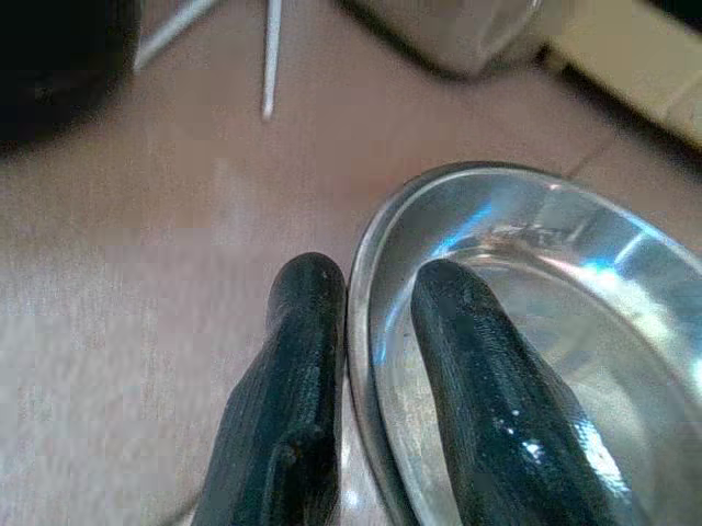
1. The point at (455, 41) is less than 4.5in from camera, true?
No
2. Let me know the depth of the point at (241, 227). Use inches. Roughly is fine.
Around 6in
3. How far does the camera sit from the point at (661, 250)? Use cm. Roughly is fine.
Around 17cm
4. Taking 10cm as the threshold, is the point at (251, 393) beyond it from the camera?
No
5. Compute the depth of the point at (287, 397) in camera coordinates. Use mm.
Around 61mm
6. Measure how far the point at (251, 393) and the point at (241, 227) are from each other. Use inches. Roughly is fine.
Around 3in
